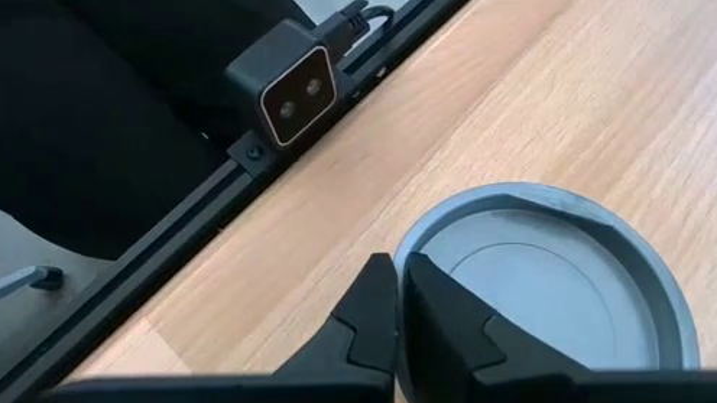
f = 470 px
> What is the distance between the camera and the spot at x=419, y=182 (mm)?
197 mm
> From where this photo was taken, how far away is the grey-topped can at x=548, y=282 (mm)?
113 mm
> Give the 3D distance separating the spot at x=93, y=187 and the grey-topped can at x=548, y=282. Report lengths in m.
0.421 m
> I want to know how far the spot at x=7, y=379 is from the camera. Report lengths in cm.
21.5 cm
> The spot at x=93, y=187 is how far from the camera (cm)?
41.9 cm
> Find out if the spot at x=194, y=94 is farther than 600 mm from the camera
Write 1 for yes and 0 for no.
0
